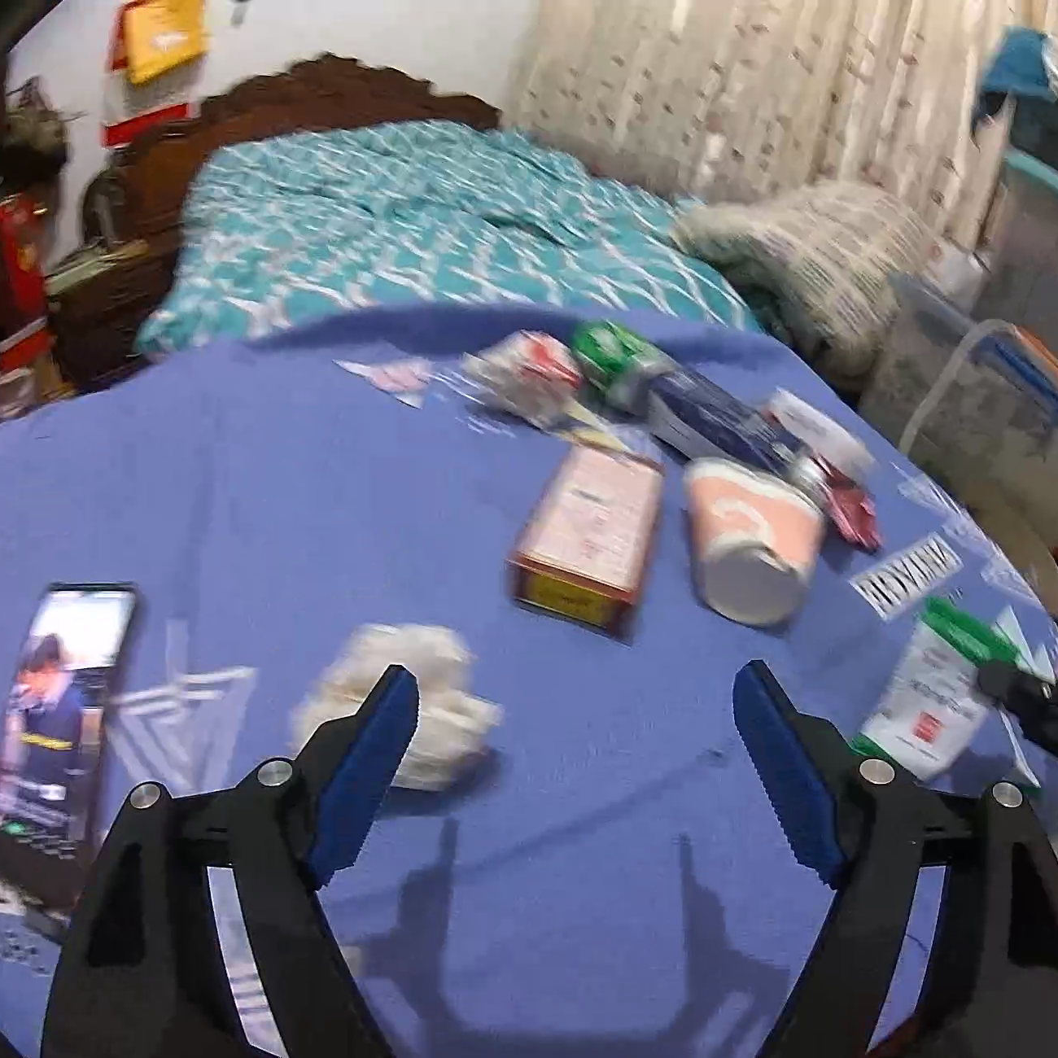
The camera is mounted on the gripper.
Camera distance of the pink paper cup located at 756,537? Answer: Somewhere near 0.228 metres.
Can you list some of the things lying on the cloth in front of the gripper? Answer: Phone, crumpled white wad, small box, paper cup, green-and-white packet
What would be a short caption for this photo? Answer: Gripper over small items on blue cloth
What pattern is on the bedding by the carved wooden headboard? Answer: White wavy lines on teal
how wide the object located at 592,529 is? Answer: Roughly 0.058 metres.
